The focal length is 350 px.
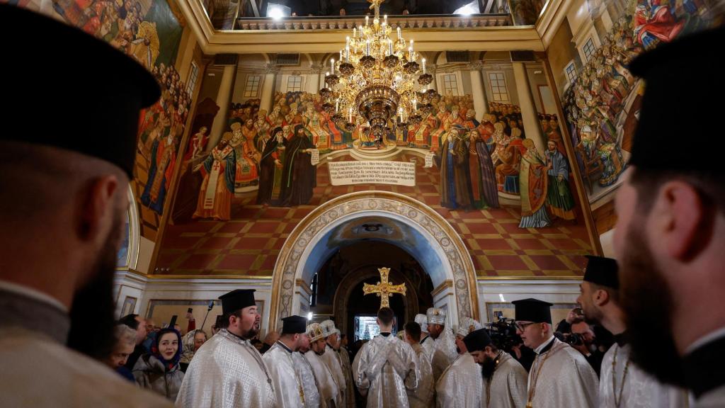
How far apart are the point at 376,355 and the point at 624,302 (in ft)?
16.5

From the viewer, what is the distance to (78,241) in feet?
2.01

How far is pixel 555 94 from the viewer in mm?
9328

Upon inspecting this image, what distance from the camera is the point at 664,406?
1.50 m

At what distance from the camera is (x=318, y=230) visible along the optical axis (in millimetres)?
8211

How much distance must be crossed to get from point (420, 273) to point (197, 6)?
1334 cm

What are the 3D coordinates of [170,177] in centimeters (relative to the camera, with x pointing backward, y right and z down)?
(-830, -459, -63)

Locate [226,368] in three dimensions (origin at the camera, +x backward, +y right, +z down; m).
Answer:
(-2.62, -1.03, 1.24)

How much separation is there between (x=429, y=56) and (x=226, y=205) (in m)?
7.04

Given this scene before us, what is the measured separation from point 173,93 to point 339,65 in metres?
4.62

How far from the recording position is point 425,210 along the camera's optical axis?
27.5 feet

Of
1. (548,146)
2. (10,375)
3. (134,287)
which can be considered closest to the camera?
(10,375)

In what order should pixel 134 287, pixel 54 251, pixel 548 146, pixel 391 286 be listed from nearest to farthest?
pixel 54 251
pixel 134 287
pixel 548 146
pixel 391 286

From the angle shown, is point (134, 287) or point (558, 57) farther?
point (558, 57)

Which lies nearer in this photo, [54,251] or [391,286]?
[54,251]

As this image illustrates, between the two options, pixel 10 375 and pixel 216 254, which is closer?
pixel 10 375

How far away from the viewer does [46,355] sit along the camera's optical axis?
0.48 m

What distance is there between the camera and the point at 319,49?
404 inches

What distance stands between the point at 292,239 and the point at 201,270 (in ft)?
6.81

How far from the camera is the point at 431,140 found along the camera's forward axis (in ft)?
29.8

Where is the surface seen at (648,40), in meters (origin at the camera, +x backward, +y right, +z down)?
(-6.43, 5.28, -3.03)

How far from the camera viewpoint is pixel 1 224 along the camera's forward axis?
1.82ft

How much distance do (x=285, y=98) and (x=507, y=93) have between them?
6088 millimetres
